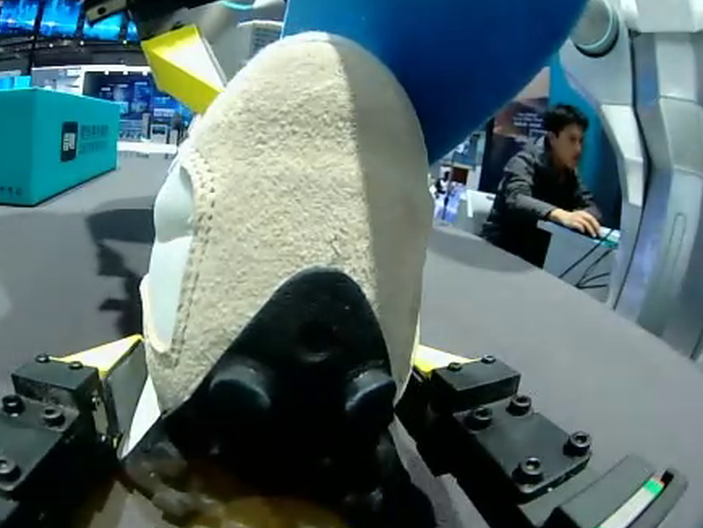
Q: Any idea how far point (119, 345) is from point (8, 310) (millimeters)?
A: Roughly 115 mm
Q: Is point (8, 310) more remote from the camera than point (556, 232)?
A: No
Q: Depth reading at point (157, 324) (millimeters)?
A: Roughly 57 mm
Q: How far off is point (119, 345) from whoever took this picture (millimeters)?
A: Roughly 85 mm
